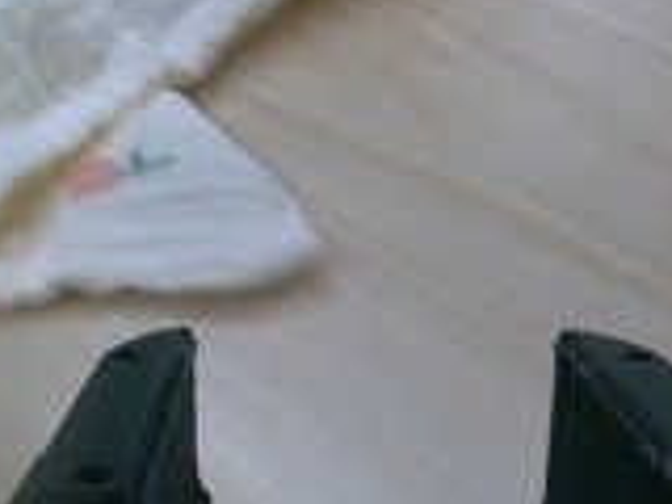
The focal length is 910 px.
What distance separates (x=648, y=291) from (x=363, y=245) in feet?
0.200

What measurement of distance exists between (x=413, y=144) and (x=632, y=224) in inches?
2.18

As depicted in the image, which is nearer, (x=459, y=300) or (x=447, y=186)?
(x=459, y=300)

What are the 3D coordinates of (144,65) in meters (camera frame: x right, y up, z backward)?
(-0.052, 0.050, -0.250)

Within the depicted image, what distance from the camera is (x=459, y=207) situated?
210 mm

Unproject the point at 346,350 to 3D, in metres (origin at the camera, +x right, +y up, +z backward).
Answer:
(0.002, -0.021, -0.188)

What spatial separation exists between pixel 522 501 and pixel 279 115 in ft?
0.402

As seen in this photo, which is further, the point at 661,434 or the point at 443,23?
the point at 443,23

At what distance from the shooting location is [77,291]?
209 millimetres

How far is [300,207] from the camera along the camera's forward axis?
0.217 metres

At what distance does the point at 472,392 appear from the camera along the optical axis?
6.99 inches

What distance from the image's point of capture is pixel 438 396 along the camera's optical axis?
0.584 feet

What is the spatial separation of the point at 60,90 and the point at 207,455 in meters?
0.117

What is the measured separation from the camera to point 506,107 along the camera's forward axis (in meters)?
0.229

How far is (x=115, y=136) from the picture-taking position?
23.0 centimetres

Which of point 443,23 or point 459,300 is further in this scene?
point 443,23

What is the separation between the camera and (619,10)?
0.812 feet

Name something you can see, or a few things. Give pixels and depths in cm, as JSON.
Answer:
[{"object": "cloth", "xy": [77, 39], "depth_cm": 24.5}]
